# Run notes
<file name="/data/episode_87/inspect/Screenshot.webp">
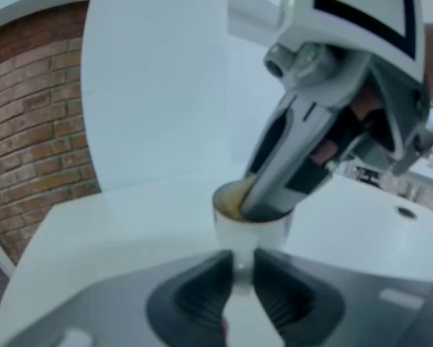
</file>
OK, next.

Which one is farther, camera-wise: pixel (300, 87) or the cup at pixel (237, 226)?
cup at pixel (237, 226)
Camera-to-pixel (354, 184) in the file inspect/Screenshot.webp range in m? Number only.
0.321
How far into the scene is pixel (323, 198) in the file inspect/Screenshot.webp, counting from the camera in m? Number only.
0.284
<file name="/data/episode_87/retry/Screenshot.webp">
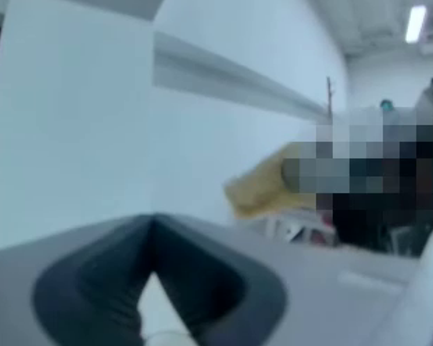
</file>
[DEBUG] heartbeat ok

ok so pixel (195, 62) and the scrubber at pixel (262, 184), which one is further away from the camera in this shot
pixel (195, 62)
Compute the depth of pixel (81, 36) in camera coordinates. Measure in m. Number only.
0.328
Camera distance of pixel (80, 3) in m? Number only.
0.300
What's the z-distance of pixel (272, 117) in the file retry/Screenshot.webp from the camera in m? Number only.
1.417
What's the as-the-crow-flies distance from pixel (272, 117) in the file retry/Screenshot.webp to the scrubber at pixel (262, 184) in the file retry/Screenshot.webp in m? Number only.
1.313
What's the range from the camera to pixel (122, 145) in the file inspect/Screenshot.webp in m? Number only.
0.359
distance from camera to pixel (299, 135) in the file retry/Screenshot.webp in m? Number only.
1.900
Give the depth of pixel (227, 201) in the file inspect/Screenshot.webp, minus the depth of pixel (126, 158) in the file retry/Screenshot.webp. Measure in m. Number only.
-0.356
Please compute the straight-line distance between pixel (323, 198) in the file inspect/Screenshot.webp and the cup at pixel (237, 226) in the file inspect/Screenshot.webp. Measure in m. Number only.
0.283
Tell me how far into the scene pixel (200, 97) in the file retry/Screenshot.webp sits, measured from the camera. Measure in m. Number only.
0.851
